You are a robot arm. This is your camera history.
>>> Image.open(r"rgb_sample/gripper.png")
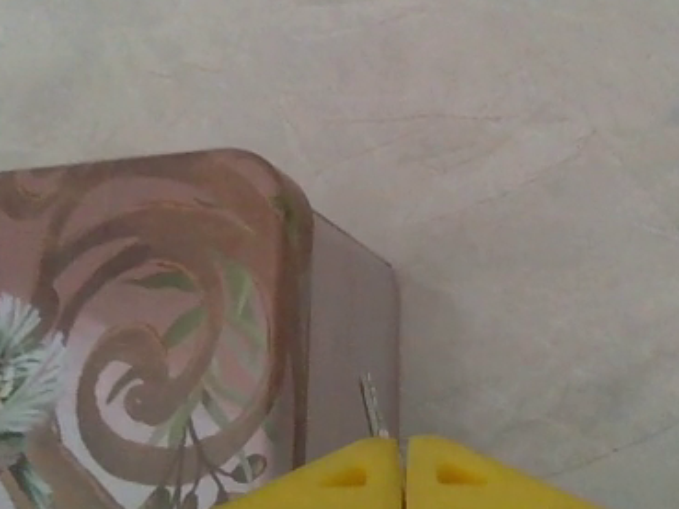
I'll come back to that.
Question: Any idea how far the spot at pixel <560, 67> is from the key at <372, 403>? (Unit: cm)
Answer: 11.3 cm

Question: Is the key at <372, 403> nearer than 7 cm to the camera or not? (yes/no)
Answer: no

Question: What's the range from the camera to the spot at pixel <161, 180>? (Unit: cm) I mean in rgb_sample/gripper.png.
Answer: 14.5 cm

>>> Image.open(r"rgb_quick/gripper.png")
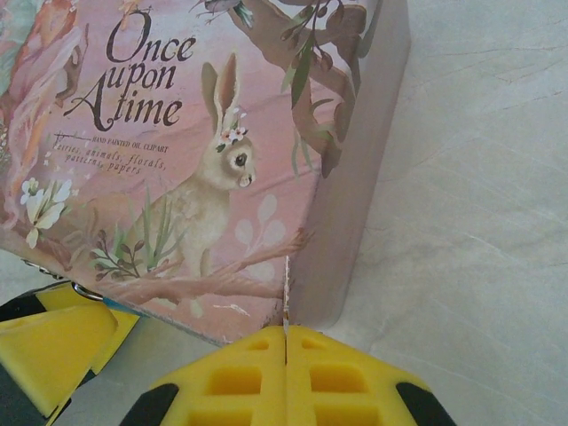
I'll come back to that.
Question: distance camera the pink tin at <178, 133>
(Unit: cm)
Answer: 12.9 cm

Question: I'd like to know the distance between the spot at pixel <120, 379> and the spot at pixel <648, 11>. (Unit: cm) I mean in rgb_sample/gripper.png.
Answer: 17.3 cm

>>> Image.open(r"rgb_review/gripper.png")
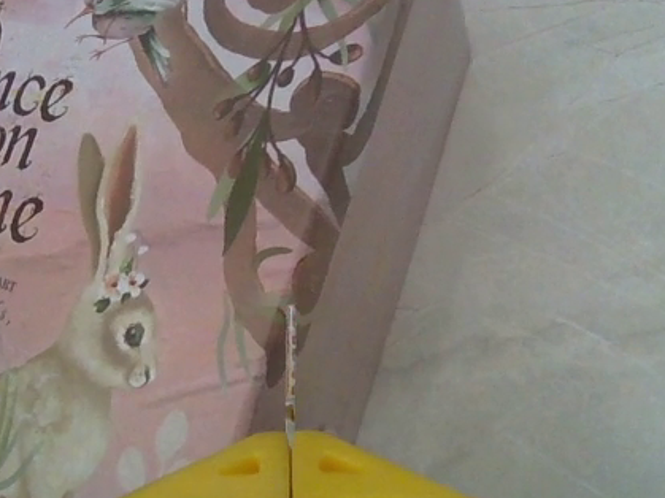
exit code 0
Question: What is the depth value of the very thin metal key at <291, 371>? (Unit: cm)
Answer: 11.1 cm

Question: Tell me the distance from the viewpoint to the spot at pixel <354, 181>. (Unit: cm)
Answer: 12.1 cm

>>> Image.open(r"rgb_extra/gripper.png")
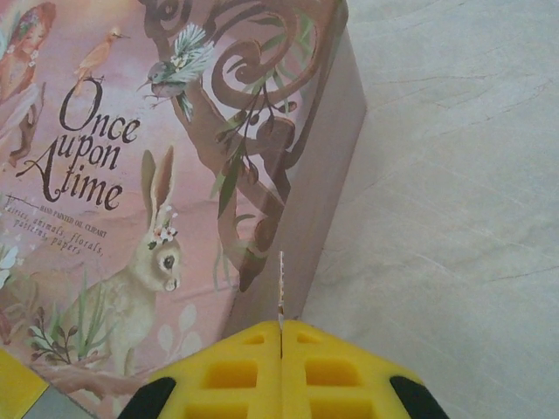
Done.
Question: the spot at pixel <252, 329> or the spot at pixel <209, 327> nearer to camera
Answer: the spot at pixel <252, 329>

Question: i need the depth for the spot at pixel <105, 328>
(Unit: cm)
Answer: 12.4 cm

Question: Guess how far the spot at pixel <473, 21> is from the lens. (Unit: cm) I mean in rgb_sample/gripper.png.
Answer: 22.1 cm

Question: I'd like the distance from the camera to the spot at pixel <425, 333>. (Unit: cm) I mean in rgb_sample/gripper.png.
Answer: 20.5 cm

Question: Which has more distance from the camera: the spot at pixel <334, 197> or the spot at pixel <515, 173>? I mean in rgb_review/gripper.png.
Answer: the spot at pixel <515, 173>

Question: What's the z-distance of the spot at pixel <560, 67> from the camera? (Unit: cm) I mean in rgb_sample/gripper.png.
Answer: 20.8 cm

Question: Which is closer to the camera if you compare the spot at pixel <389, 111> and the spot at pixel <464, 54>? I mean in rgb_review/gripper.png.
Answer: the spot at pixel <389, 111>

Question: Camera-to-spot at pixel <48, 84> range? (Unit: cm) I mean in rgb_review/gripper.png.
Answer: 13.6 cm

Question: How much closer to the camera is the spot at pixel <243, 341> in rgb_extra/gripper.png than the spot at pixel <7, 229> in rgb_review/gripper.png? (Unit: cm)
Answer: 5.2 cm

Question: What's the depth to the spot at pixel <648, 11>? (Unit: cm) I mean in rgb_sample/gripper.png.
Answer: 20.2 cm

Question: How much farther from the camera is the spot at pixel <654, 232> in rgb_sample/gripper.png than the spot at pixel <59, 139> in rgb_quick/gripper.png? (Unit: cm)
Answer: 3.1 cm

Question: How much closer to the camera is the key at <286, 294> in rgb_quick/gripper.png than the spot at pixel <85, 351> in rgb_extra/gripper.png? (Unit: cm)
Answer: 2.6 cm

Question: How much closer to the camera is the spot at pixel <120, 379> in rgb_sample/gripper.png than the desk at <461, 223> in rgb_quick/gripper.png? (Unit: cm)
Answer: 2.6 cm

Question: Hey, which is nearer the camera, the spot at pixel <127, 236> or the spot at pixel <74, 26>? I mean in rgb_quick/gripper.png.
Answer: the spot at pixel <127, 236>

